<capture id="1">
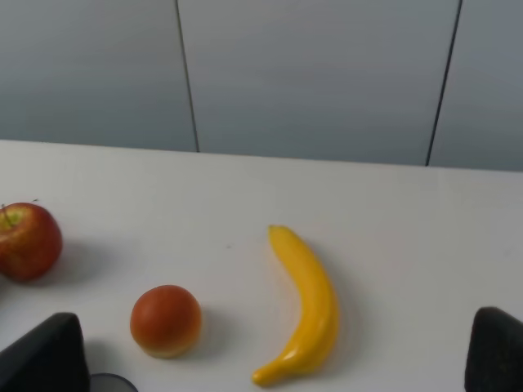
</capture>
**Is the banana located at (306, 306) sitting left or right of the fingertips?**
Should be right.

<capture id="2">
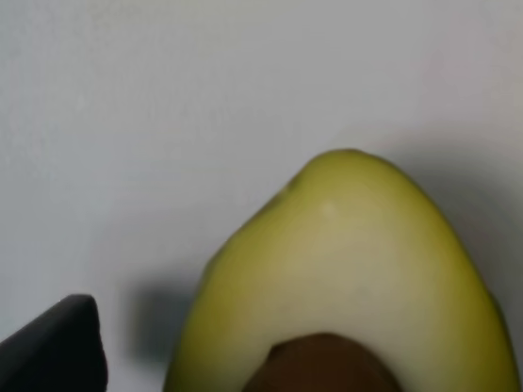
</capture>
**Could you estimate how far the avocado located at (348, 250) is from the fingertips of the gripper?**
roughly 3.1 cm

